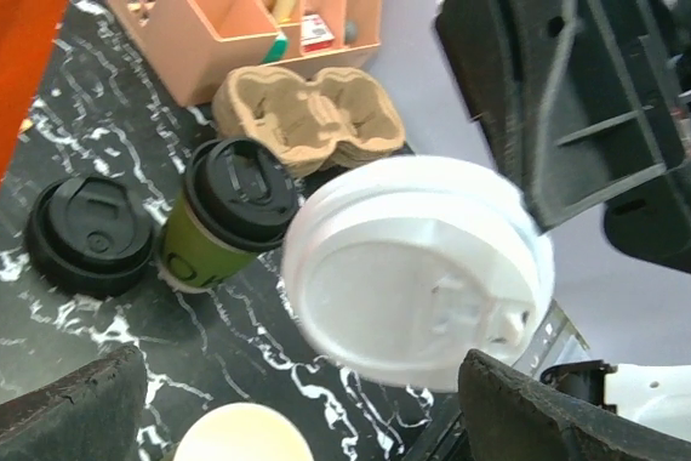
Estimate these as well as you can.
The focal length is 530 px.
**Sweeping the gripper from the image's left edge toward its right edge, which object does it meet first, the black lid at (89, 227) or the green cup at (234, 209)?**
the black lid

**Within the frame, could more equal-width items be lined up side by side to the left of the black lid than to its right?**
no

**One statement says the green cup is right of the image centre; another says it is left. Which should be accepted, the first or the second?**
the second

